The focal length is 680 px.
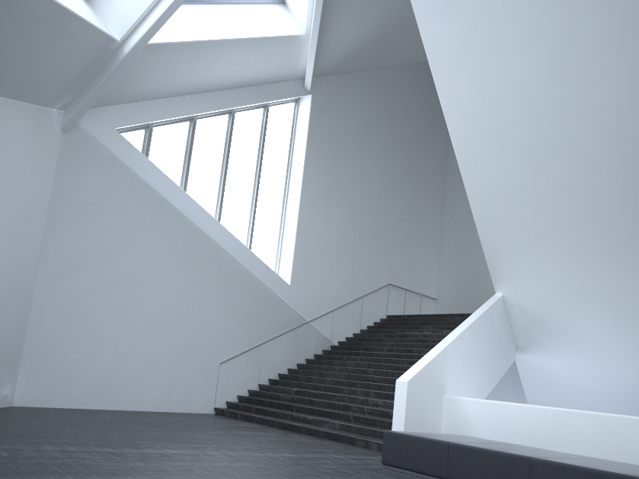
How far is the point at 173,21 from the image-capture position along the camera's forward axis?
14.5 meters

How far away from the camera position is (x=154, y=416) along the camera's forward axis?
46.1ft

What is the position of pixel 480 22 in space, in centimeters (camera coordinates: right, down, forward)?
(274, -368, 1156)

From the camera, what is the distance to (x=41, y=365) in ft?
44.1

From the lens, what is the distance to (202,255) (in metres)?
16.9

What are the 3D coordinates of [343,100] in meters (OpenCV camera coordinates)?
(0.76, -4.46, 21.87)

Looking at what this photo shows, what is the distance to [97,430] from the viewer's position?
10.3 meters

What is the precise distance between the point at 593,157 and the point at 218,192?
9.89 meters

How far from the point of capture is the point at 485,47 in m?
11.9

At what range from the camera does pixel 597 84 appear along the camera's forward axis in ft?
34.8

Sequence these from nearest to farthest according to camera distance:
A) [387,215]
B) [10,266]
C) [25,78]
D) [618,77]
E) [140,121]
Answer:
[618,77] < [25,78] < [10,266] < [140,121] < [387,215]

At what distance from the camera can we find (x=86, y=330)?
14.3 m

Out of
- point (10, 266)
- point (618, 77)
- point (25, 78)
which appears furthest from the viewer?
point (10, 266)

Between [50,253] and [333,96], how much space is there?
35.6 feet

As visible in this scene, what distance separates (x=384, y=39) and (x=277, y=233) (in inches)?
276

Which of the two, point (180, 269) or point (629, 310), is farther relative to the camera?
point (180, 269)

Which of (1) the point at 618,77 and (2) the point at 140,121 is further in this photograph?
(2) the point at 140,121

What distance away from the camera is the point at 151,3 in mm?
12403

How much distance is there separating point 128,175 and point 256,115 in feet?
17.6

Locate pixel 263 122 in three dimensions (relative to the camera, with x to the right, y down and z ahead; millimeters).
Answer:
(-1608, -3393, 19676)

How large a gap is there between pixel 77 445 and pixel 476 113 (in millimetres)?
9203

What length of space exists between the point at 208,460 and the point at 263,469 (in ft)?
2.49

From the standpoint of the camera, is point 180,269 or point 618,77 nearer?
point 618,77
